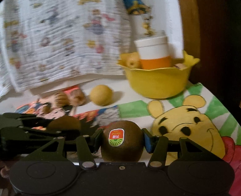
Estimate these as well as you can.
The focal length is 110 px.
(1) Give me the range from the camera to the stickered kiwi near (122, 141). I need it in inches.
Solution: 4.2
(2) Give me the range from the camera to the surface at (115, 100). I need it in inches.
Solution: 12.7
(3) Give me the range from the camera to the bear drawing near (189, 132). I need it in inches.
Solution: 7.3
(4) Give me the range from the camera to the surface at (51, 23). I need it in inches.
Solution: 10.3
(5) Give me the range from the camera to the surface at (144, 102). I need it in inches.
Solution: 11.5
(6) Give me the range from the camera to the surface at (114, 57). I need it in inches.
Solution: 13.9
